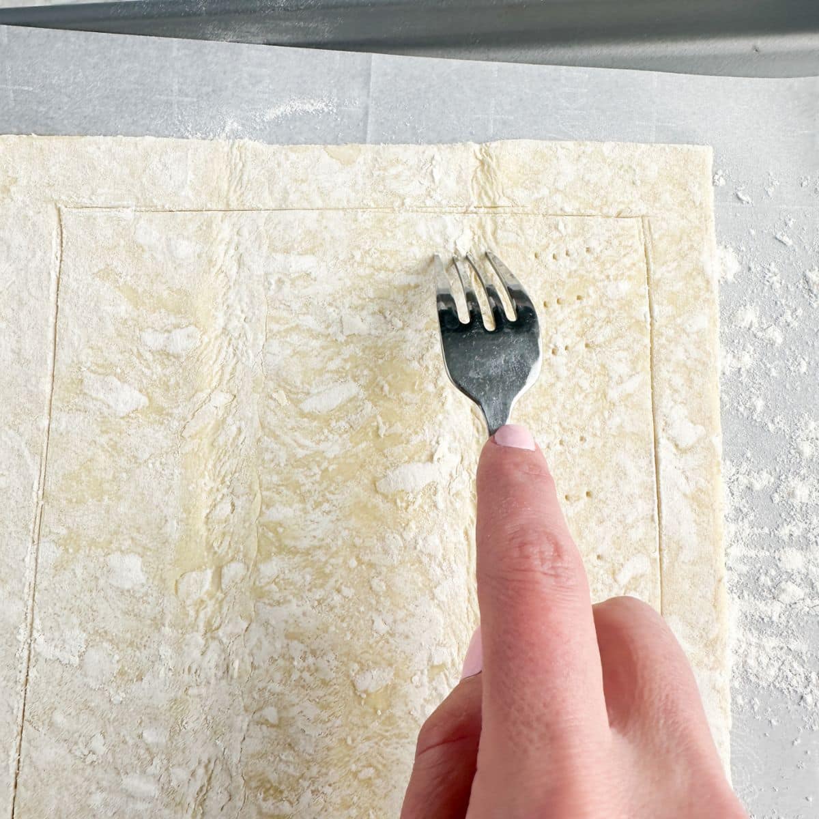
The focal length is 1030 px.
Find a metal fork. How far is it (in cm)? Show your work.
Pixel: (483, 345)
Edges: (468, 254), (506, 422)
Size in the image = sqrt((506 - 468)^2 + (422 - 254)^2) = 172 px
Actual size ≈ 4.6 cm
Distance from the camera = focal length * actual size / size in the image = 1030 * 4.6 / 172 = 27.5 cm
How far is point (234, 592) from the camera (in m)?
0.291
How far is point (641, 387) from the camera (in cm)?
30.2
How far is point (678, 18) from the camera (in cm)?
34.9
